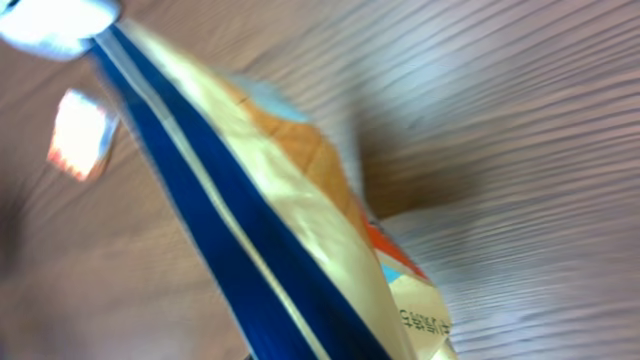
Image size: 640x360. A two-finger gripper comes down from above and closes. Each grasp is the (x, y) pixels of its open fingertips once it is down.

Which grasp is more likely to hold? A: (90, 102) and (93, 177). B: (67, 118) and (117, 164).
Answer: B

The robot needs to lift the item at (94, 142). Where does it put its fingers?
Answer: [[80, 86], [124, 143]]

